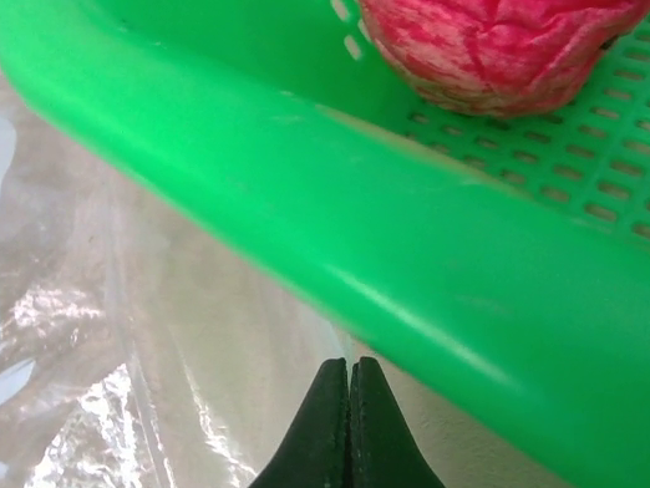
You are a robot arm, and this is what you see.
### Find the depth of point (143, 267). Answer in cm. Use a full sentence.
The camera sees point (143, 267) at a depth of 17.0 cm.

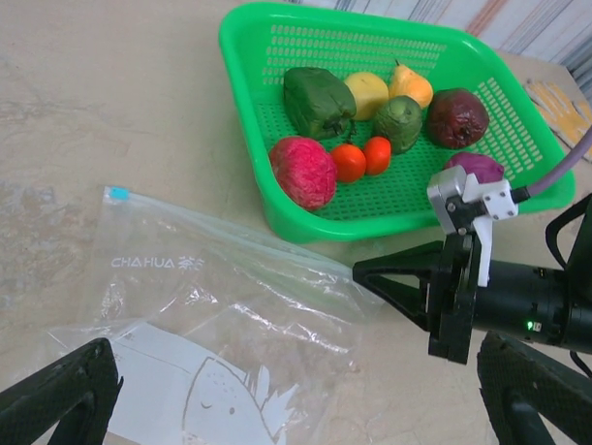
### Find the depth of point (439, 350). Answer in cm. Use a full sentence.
The camera sees point (439, 350) at a depth of 28.2 cm.

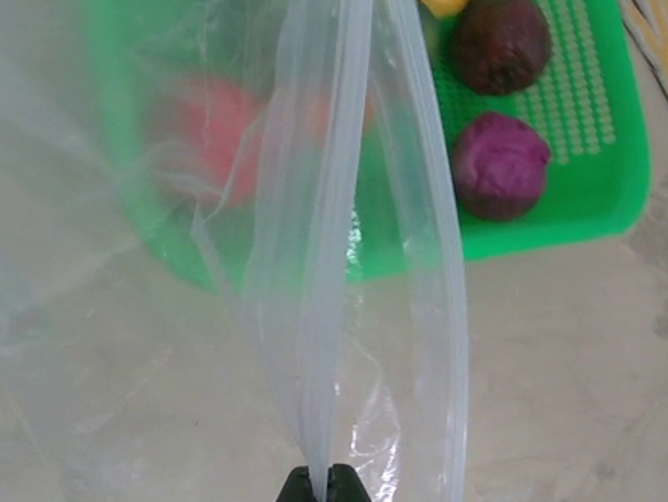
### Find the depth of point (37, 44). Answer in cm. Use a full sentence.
The camera sees point (37, 44) at a depth of 33.0 cm.

